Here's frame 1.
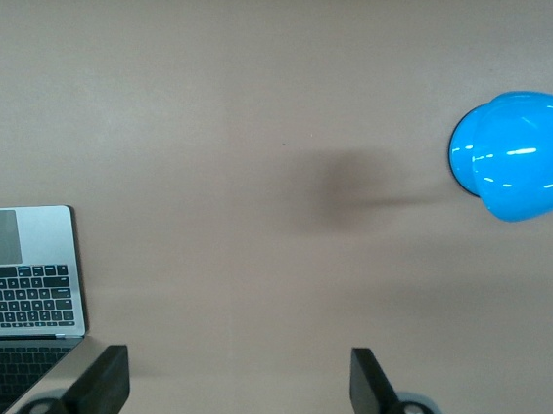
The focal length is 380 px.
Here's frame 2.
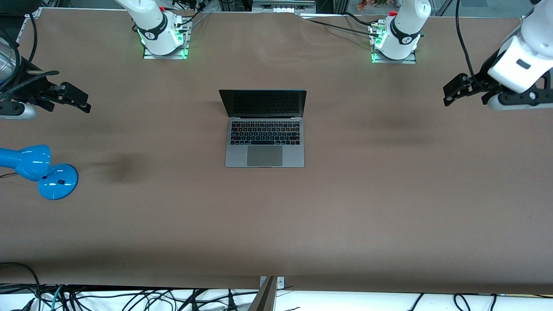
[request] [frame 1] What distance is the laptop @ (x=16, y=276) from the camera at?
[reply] ~57.4 cm
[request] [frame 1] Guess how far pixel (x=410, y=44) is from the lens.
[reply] ~54.8 cm
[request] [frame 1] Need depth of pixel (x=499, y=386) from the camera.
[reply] ~60.7 cm
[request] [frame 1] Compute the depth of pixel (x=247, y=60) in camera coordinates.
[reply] ~54.9 cm
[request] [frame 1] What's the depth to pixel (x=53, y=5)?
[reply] ~53.9 cm
